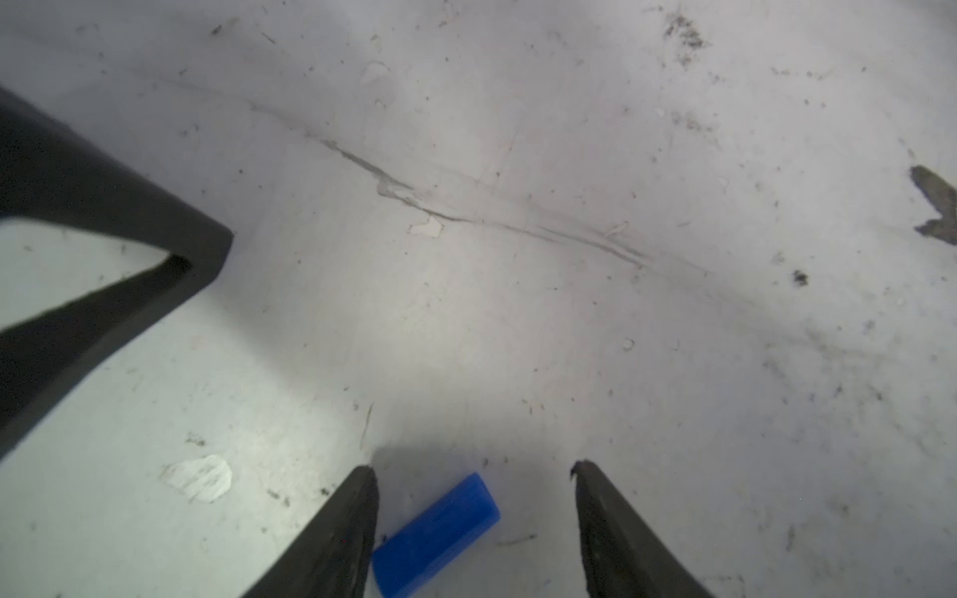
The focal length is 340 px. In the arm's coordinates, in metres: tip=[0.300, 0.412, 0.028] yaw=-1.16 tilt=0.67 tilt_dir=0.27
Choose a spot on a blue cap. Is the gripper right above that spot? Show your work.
Blue cap: pixel (460, 518)
Where the gripper would land: (467, 475)
Offset right in the image ≈ -0.003 m
Offset up in the image ≈ -0.009 m
Image right, in the arm's axes = (cos(yaw), sin(yaw)) = (cos(-1.16), sin(-1.16)) = (0.399, -0.917)
Image up, in the arm's axes = (-sin(yaw), cos(yaw)) = (0.917, 0.399)
Move = offset right × image right + offset up × image up = -0.003 × (0.399, -0.917) + (-0.009) × (0.917, 0.399) = (-0.009, -0.001) m
New position = tip + move = (0.300, 0.412) + (-0.009, -0.001) = (0.291, 0.411) m
Length of the move = √((-0.009)² + (-0.001)²) = 0.009 m
Lined up (within 0.02 m)? 0.009 < 0.02, so yes
